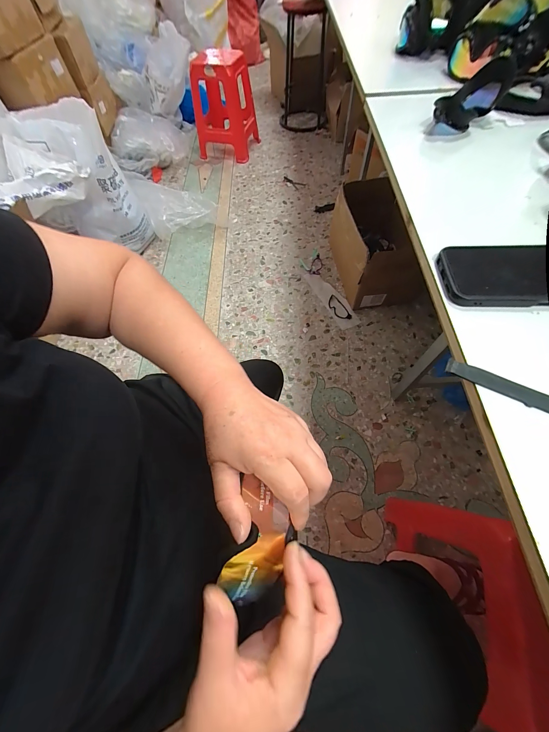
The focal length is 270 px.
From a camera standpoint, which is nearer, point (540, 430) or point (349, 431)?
point (540, 430)

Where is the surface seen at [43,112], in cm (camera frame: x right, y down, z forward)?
(-92.3, -101.3, 107.0)

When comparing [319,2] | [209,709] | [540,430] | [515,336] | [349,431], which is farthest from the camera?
[319,2]

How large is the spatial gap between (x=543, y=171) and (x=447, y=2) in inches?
17.97

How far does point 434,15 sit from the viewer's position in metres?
0.536

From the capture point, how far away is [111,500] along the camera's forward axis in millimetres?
185

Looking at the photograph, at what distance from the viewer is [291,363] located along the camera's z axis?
1.119 m

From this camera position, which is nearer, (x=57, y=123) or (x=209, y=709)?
(x=209, y=709)

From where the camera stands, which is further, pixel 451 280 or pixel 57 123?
pixel 57 123

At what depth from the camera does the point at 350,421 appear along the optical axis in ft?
3.253

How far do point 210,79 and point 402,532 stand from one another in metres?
2.469

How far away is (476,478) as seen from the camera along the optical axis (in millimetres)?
880

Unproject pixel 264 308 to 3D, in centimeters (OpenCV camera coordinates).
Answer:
(-4.8, -26.8, 125.4)

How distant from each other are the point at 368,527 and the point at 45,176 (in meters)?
1.687

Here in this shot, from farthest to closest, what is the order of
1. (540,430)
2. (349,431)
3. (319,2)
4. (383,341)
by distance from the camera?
(319,2) > (383,341) > (349,431) > (540,430)

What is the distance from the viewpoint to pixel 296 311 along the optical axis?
123.3cm

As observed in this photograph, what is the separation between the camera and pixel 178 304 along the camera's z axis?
0.293m

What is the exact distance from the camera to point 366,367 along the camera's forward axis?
3.572 ft

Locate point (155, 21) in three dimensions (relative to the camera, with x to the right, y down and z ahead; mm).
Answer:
(-765, -2218, 1723)

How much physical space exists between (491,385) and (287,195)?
1.752m

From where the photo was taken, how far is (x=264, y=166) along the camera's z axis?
177.7cm

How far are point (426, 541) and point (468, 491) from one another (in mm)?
213

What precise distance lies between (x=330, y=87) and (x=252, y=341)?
2138 millimetres
